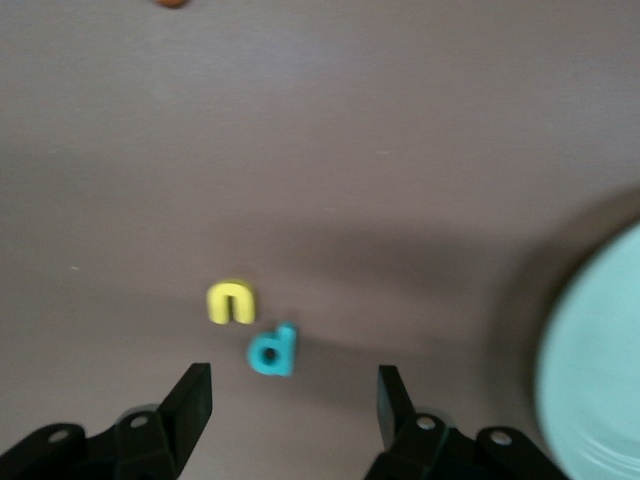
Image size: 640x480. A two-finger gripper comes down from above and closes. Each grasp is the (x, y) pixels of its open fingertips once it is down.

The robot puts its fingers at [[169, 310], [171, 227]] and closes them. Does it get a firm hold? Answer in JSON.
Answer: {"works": false, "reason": "misses"}

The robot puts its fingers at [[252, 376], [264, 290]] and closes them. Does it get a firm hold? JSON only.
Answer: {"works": false, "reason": "slips"}

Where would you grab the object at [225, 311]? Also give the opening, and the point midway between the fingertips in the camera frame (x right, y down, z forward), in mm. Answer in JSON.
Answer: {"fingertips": [[195, 299], [273, 300]], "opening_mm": 45, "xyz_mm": [-50, 33, 221]}

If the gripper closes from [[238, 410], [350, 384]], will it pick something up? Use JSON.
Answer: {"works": false, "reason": "misses"}

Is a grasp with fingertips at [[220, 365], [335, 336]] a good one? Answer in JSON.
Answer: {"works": true}

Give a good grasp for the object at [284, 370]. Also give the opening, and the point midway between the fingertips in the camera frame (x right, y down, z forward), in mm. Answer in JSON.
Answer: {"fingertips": [[236, 346], [311, 350]], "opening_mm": 44, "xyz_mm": [-28, 63, 227]}

